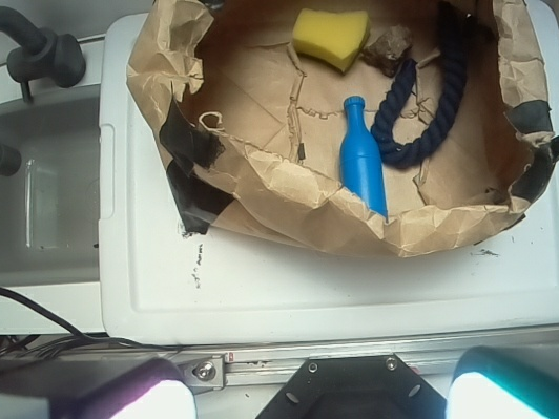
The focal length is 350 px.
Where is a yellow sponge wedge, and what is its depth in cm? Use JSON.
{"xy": [331, 37], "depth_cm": 27.2}
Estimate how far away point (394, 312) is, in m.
0.286
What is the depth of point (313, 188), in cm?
18.4
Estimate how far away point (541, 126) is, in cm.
18.6
